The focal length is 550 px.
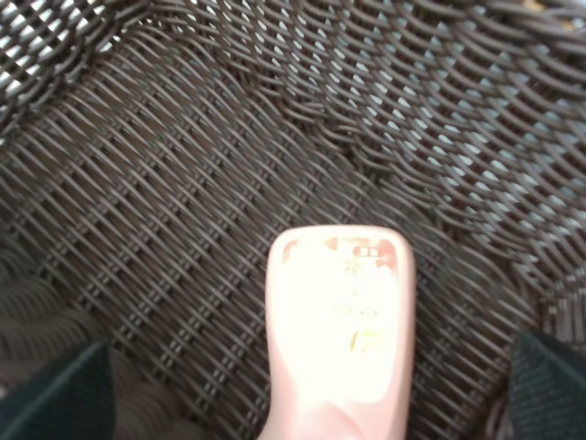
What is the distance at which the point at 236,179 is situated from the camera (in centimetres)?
28.1

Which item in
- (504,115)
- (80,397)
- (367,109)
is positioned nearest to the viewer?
(80,397)

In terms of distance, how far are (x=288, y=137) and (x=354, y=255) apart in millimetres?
81

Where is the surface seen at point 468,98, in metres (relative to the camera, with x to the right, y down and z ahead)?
(0.070, -0.049, 0.219)

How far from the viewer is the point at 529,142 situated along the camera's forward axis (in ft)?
0.70

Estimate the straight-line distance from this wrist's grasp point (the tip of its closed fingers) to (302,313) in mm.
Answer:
113

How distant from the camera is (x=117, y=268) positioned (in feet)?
0.85

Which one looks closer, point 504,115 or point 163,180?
point 504,115

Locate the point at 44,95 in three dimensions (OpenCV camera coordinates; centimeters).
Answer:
(-12.5, -6.5, 28.3)

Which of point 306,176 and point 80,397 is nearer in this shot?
point 80,397

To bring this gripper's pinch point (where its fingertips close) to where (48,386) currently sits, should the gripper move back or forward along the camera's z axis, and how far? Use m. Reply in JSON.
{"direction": "back", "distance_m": 0.024}

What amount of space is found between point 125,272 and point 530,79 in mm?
189

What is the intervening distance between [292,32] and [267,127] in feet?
0.18

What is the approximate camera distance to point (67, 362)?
10.5 centimetres

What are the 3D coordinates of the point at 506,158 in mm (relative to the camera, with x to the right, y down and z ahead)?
(88, -27, 227)

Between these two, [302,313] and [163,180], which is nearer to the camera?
[302,313]

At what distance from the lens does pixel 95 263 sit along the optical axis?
260 millimetres

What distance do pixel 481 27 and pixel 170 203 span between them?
0.523 feet

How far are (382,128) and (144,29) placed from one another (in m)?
0.14

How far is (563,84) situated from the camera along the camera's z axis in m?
0.19

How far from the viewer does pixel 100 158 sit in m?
0.28

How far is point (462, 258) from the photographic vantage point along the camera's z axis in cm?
26.9

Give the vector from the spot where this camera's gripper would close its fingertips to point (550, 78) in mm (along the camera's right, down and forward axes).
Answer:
(85, -81, 72)

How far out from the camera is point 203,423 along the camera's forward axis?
238 millimetres

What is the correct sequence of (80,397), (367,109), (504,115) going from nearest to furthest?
1. (80,397)
2. (504,115)
3. (367,109)

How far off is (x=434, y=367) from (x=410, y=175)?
9.1 cm

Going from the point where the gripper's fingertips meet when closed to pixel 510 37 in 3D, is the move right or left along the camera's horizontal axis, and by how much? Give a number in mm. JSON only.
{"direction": "right", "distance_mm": 70}
